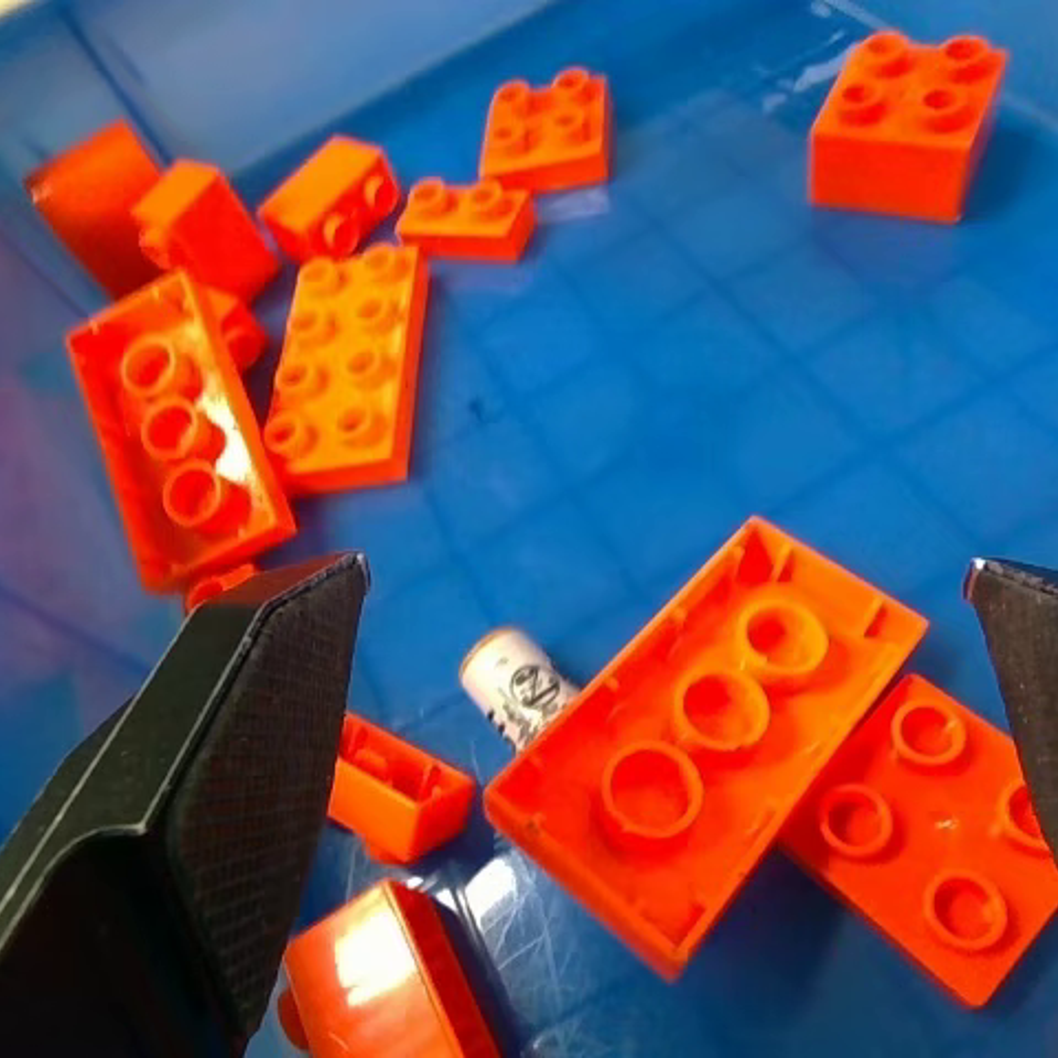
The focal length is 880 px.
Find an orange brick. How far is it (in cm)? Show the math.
Pixel: (907, 115)
Edges: (892, 213), (915, 45)
Size in the image = sqrt((915 - 892)^2 + (213 - 45)^2) = 170 px
True size ≈ 3.6 cm
Distance from the camera = focal length * true size / size in the image = 880 * 3.6 / 170 = 18.6 cm
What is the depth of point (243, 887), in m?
0.067
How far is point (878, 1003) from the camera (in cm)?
11.5
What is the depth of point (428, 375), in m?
0.203
